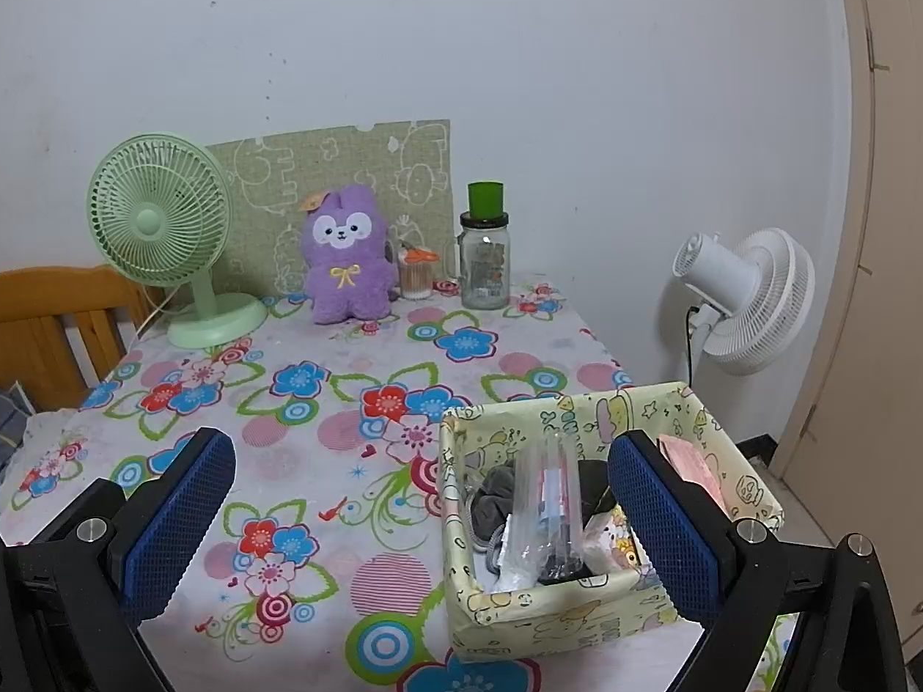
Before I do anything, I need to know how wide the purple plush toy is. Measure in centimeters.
I'd estimate 12.2 centimeters.
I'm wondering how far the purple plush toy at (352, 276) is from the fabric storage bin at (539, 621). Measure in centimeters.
I get 53.9 centimeters.
